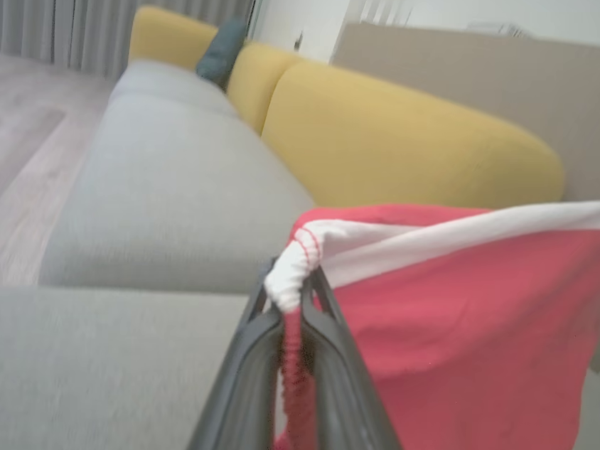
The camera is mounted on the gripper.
### I wonder if the point at (373, 170) is further away from the camera than the point at (275, 166). True or false?
False

### Which one is farther, camera-wise: the point at (438, 173) or the point at (328, 115)?
Looks like the point at (328, 115).

### Give the depth of the point at (232, 233) relative to the camera.
Its depth is about 60.8 cm.

